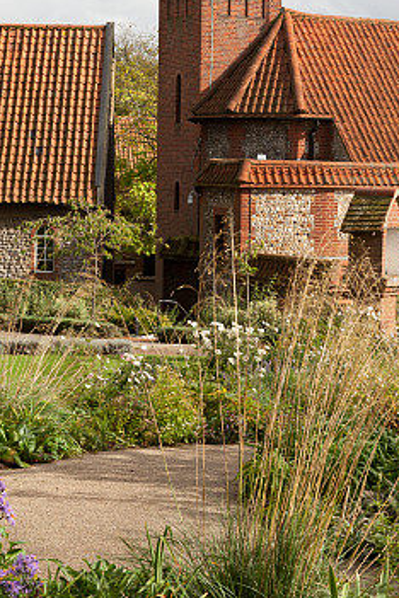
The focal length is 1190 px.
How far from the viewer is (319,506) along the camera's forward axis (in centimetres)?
585

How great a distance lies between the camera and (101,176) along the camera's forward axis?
97.5 ft

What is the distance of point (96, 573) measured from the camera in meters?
5.65

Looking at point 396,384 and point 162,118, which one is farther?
point 162,118

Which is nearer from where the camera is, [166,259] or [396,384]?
[396,384]

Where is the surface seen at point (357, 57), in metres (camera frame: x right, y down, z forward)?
(4.47, -6.83, 33.18)

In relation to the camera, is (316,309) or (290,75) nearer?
(316,309)

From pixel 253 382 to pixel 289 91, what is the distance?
2093 cm

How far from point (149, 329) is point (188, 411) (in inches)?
356

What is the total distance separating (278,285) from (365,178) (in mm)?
7541

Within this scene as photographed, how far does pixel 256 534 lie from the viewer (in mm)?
5721

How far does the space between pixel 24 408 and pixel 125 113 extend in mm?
36877

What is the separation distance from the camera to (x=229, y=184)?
26.0m

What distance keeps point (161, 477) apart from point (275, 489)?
3.90 metres

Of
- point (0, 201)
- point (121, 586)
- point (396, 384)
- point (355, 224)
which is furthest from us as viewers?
point (0, 201)

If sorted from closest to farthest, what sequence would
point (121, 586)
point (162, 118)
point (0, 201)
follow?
point (121, 586) < point (0, 201) < point (162, 118)

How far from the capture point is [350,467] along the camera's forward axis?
581 cm

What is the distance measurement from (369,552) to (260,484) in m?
1.02

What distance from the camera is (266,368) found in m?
11.4

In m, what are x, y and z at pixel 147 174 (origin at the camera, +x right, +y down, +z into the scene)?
(-1.89, -4.51, 43.13)

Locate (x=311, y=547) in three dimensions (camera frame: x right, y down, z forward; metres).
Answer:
(0.51, 1.12, 5.59)

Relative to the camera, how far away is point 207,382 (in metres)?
12.3

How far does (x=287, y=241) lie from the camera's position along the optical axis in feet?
86.1
